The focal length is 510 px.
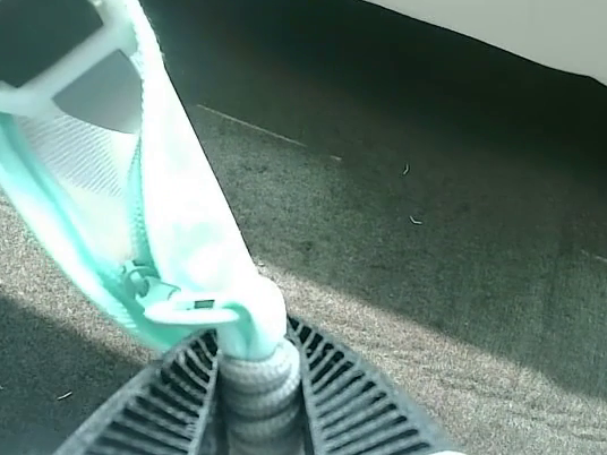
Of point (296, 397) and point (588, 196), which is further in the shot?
point (588, 196)

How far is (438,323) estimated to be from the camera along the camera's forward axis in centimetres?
32.6

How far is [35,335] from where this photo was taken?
29.7cm

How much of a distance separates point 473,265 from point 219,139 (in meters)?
0.198

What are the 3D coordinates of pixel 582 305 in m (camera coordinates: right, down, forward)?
(0.181, 0.051, 0.342)

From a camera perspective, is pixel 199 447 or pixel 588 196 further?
pixel 588 196

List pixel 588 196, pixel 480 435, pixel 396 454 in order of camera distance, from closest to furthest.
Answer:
pixel 396 454 → pixel 480 435 → pixel 588 196

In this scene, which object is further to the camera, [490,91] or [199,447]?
[490,91]

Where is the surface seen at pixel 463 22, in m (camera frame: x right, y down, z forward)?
(0.132, -0.169, 0.433)

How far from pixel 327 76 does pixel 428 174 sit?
0.376 ft

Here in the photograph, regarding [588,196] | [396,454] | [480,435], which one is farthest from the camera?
[588,196]

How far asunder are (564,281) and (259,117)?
24.0cm

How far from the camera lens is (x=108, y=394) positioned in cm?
28.7

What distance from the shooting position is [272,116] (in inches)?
15.31

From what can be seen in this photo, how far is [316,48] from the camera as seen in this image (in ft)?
1.403

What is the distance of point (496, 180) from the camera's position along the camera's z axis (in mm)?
382

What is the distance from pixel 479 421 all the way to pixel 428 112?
22.8 cm

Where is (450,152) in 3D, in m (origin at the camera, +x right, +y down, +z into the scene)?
(0.109, -0.056, 0.390)

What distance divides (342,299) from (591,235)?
0.185 m

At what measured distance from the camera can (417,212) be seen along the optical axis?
0.362m

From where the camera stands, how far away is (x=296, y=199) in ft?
1.169

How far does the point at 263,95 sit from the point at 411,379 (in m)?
0.233

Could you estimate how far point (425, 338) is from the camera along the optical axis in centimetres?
32.0
